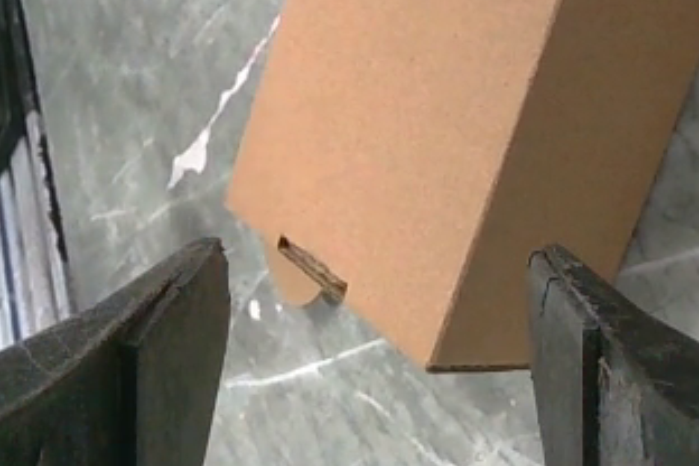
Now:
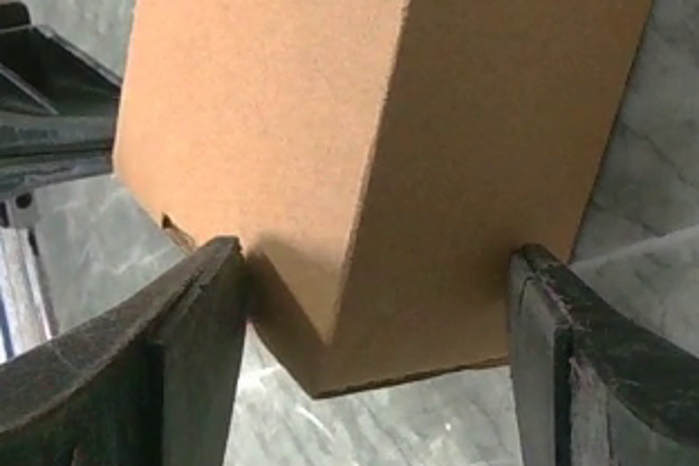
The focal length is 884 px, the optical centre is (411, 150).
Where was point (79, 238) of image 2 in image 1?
[120, 244]
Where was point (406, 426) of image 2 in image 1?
[470, 404]
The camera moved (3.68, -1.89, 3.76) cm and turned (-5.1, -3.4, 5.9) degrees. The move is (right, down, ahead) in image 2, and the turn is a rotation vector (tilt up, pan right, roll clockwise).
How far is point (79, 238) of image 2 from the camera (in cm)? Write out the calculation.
Match in image 1: (120, 244)
Lens distortion: small
Corrected for the turn = (120, 244) rotated by (5.1, 3.4, -5.9) degrees = (186, 190)
Disparity in x = 186 − 79 = 107 px
Pixels from centre = 186 − 411 = -225 px
Depth = (focal length × move right − pixels from centre × move ahead) ÷ disparity = (884 × 3.68 − (-225) × 3.76) ÷ 107 = (3253.12 − (-846)) ÷ 107 = 4099.12 ÷ 107 = 38.3 cm
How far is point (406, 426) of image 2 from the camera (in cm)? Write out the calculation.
Match in image 1: (470, 404)
Lens distortion: small
Corrected for the turn = (470, 404) rotated by (5.1, 3.4, -5.9) degrees = (543, 312)
Disparity in x = 543 − 406 = 137 px
Pixels from centre = 543 − 411 = 132 px
Depth = (focal length × move right − pixels from centre × move ahead) ÷ disparity = (884 × 3.68 − 132 × 3.76) ÷ 137 = (3253.12 − 496.32) ÷ 137 = 2756.8 ÷ 137 = 20.1 cm
